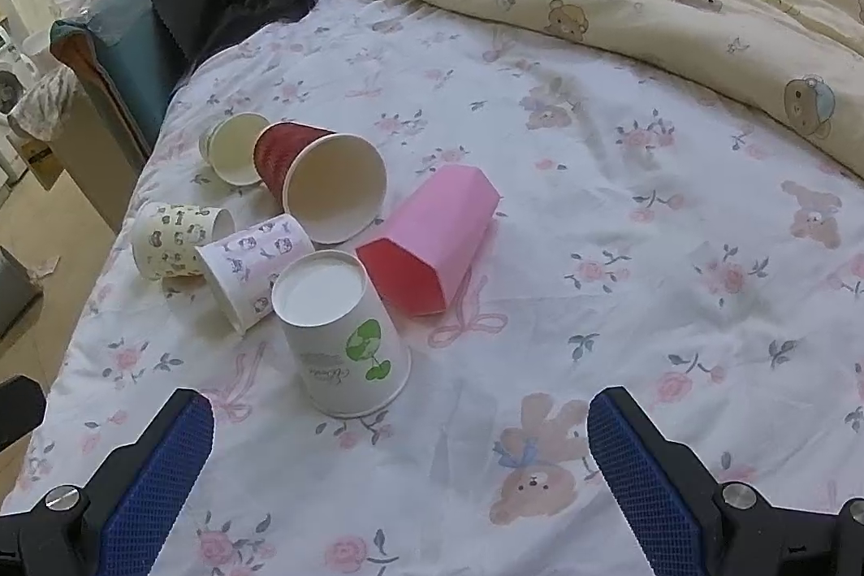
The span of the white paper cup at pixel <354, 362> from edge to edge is 5.5 cm.
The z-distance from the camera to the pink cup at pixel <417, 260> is 29.2 cm.
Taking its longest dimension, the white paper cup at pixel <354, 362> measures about 10.0 cm.
